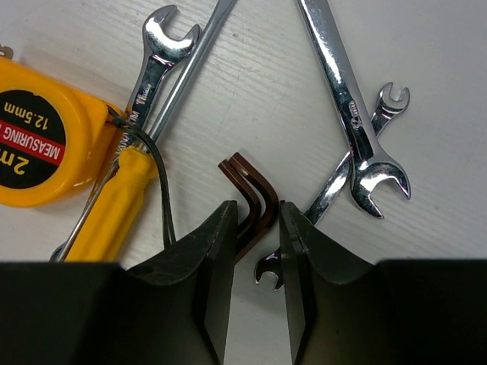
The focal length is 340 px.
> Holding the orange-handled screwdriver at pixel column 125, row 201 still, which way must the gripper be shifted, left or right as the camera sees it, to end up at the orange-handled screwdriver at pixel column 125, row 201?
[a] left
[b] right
[a] left
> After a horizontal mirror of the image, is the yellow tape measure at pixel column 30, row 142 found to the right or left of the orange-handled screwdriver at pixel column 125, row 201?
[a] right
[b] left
[a] right
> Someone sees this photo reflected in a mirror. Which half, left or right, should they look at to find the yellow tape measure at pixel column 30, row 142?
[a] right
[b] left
[a] right
